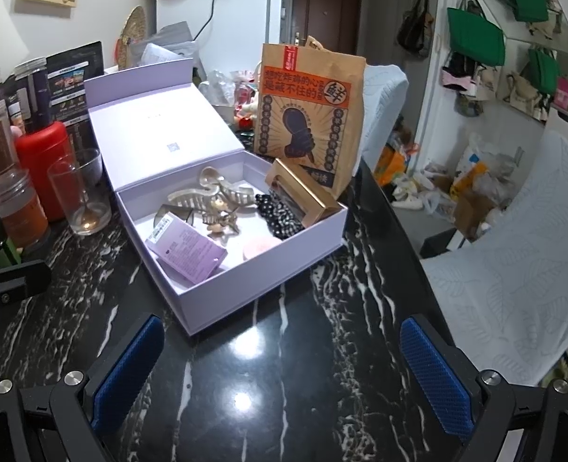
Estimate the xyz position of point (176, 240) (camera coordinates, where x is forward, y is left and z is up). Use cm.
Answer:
(30.8, 12.0, -1.1)

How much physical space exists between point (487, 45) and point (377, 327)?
1978 millimetres

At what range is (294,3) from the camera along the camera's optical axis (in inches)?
113.93

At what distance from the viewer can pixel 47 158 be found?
1.058 ft

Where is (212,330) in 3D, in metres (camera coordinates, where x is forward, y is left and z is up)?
(0.265, 0.070, -0.097)

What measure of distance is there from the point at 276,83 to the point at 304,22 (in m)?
3.669

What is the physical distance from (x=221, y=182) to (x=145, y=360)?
0.353m

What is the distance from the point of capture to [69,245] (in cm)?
34.1

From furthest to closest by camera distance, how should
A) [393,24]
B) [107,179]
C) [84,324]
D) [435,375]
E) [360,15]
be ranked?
[360,15]
[393,24]
[107,179]
[84,324]
[435,375]

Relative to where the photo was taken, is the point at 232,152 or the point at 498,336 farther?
the point at 498,336

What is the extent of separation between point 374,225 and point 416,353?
338 mm

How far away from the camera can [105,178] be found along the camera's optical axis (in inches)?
14.28

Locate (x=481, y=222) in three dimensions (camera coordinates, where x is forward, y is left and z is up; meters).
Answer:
(1.425, -1.166, 0.049)

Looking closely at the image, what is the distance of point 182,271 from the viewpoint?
0.962ft

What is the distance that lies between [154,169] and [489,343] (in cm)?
77.5

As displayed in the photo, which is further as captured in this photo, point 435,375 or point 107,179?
point 107,179

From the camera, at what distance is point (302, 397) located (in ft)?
0.708

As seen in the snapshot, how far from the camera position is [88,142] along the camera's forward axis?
17.15 inches

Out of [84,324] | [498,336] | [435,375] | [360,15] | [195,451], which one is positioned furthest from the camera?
[360,15]

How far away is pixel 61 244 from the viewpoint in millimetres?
341

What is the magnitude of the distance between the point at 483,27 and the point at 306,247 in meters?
1.989

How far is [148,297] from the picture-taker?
28.8 cm

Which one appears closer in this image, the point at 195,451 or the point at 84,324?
the point at 195,451
